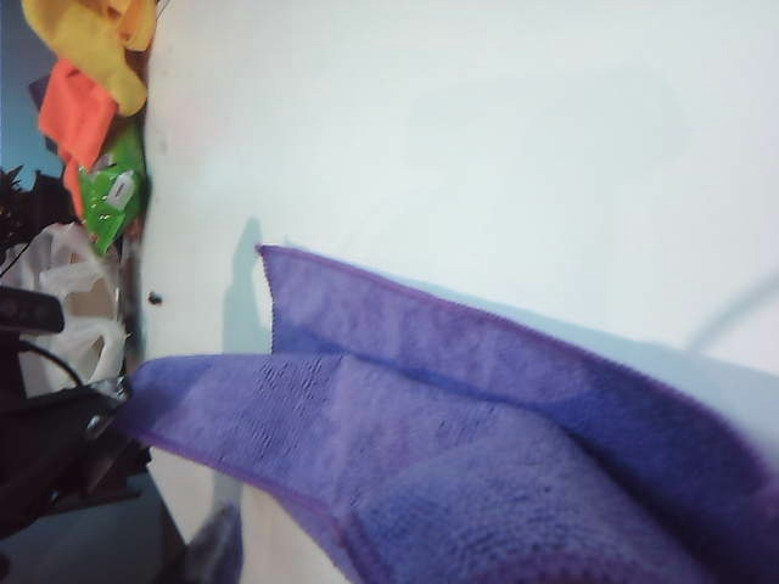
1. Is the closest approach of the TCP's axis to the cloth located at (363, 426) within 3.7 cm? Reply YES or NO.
NO
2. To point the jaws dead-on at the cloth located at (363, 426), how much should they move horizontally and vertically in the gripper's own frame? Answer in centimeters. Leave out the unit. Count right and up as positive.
-0.5, -6.9
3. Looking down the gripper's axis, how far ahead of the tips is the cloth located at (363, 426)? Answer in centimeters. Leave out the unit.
8.7
